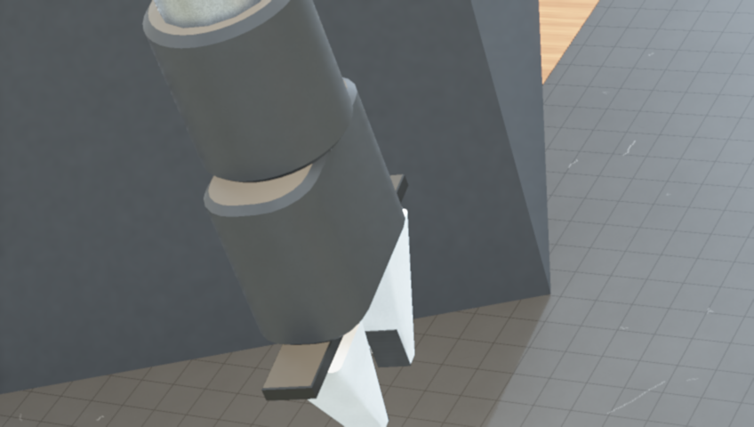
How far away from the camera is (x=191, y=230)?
113.8 cm

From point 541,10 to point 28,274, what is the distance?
0.36 m

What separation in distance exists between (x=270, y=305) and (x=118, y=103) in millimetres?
298

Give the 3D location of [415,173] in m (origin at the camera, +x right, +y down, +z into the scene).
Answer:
(0.018, -0.019, 1.114)

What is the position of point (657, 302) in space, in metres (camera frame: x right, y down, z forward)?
(0.130, 0.041, 1.128)

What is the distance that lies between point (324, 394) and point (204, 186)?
0.961 feet

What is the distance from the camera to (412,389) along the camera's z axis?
1123mm

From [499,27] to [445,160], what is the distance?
0.08m

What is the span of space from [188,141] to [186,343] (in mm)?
118

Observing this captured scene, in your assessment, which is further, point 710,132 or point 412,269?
point 710,132

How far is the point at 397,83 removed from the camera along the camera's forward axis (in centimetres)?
108.6

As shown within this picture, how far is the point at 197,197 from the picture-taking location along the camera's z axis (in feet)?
3.69

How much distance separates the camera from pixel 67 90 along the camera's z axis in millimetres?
1094

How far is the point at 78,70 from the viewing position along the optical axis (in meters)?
1.09

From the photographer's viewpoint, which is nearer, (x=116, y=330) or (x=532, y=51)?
(x=116, y=330)

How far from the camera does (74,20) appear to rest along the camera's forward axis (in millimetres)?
1072

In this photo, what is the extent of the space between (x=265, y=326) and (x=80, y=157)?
307 millimetres

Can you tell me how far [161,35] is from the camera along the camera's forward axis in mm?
782

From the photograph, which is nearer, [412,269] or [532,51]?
[412,269]

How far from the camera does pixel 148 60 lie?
1.08 m

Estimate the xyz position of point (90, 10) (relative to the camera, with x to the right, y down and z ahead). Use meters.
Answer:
(-0.126, -0.089, 1.068)
